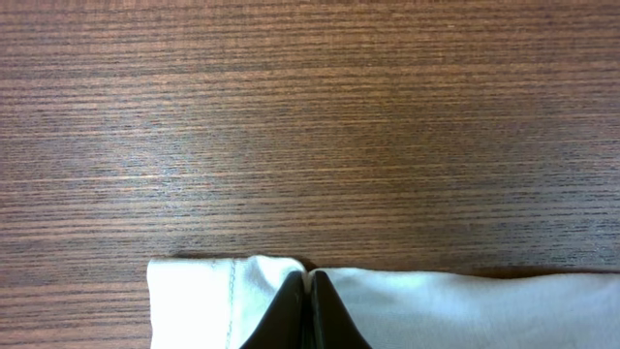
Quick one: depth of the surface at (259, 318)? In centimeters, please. Approx. 10.2 cm.
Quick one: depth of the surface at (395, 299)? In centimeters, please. Approx. 10.2 cm.
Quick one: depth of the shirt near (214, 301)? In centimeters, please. Approx. 10.2 cm.
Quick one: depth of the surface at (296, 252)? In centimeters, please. Approx. 10.2 cm.
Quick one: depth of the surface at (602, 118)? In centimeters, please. Approx. 10.2 cm.
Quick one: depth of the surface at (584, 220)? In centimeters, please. Approx. 10.1 cm.
